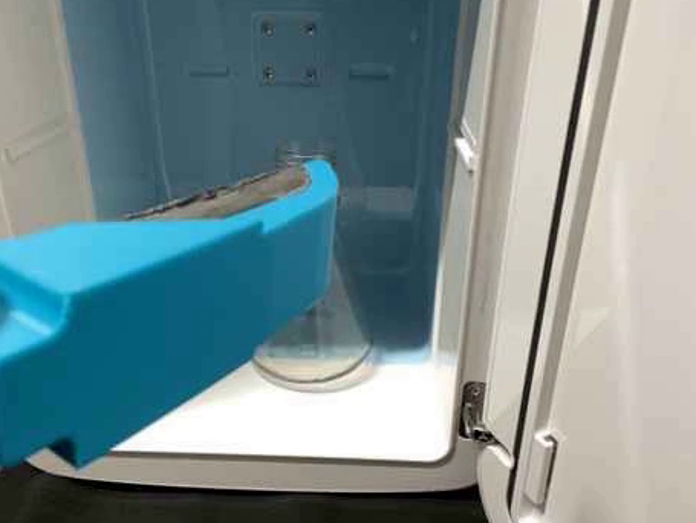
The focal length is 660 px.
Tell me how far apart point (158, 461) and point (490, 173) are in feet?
0.76

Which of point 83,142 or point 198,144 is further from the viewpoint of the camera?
point 198,144

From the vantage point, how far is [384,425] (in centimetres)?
38.0

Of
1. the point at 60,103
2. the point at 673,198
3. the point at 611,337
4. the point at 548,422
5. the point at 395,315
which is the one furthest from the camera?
the point at 395,315

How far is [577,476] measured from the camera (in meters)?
0.28

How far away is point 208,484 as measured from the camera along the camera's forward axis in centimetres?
36.9

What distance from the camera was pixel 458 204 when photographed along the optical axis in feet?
1.10

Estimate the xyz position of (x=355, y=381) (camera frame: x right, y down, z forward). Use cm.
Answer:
(0.5, 7.5, 41.6)

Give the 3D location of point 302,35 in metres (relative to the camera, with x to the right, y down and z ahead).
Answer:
(-0.031, -0.152, 0.447)

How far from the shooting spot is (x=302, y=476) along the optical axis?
1.198 ft

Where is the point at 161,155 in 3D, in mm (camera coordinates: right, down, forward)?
(-135, -77, 479)

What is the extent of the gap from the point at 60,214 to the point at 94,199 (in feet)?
0.13

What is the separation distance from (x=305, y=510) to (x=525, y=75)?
248mm

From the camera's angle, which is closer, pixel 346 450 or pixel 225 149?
pixel 346 450

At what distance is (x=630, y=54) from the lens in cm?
21.9

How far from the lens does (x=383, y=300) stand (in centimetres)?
50.2

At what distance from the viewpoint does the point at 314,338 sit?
41.9 centimetres

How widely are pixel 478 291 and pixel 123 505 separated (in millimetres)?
227

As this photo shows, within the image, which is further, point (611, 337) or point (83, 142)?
point (83, 142)

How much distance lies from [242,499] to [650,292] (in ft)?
0.81

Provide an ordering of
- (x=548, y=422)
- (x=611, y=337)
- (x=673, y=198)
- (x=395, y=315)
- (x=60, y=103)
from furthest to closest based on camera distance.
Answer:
(x=395, y=315)
(x=60, y=103)
(x=548, y=422)
(x=611, y=337)
(x=673, y=198)

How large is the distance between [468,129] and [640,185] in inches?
3.90

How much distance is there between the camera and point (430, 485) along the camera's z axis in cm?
36.5
